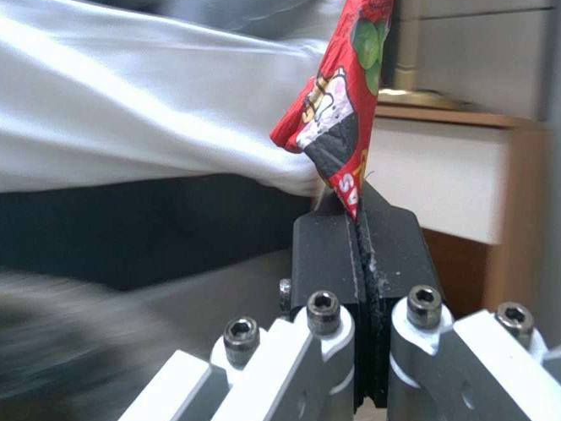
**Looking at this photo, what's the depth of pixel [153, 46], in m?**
Close to 0.700 meters.

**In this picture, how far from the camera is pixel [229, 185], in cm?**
79.5 centimeters.

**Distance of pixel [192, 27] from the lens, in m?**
Around 0.738 meters.

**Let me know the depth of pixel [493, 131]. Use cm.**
The camera is 66.0 centimeters from pixel [493, 131].

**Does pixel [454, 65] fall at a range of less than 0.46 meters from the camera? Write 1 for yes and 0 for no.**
0

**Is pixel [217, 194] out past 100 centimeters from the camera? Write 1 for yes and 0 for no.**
0

